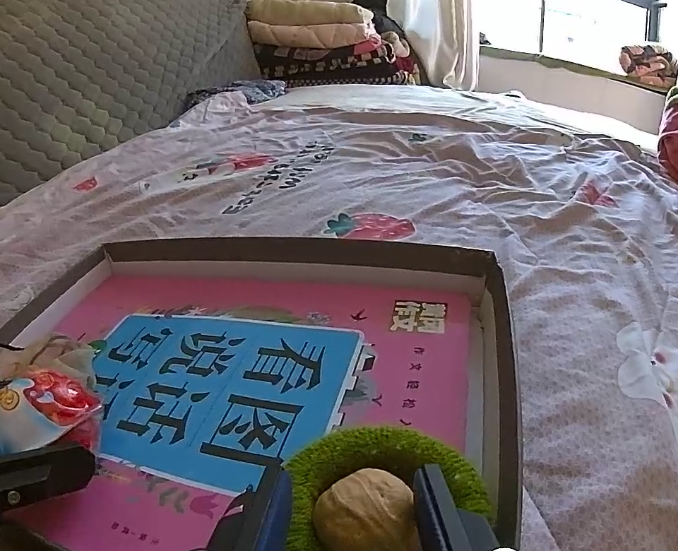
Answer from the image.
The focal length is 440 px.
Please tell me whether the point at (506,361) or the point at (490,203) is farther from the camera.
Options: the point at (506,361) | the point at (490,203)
the point at (490,203)
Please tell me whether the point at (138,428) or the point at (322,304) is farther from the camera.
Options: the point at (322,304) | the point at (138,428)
the point at (322,304)
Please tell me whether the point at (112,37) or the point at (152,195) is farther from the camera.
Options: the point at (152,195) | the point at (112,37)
the point at (112,37)
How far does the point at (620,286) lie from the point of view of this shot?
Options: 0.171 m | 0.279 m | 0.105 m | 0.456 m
0.279 m
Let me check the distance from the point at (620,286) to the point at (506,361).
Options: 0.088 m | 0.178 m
0.178 m
